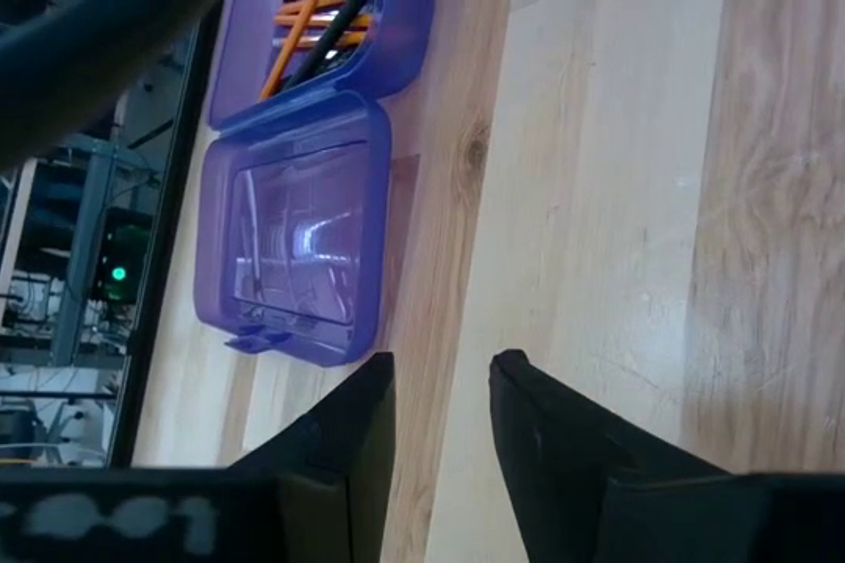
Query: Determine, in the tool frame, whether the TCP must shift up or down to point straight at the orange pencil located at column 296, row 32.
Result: Up.
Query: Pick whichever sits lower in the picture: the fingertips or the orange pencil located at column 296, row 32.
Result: The fingertips.
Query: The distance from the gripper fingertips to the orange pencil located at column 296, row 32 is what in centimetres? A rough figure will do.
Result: Roughly 30 centimeters.
